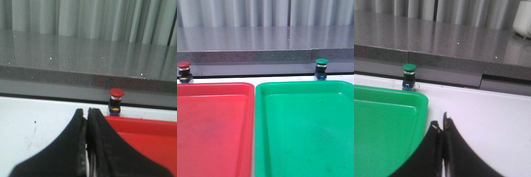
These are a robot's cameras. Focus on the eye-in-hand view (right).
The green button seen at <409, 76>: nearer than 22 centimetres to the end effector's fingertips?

no

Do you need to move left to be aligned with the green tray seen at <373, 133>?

yes

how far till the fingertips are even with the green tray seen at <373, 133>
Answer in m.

Around 0.194 metres forward.

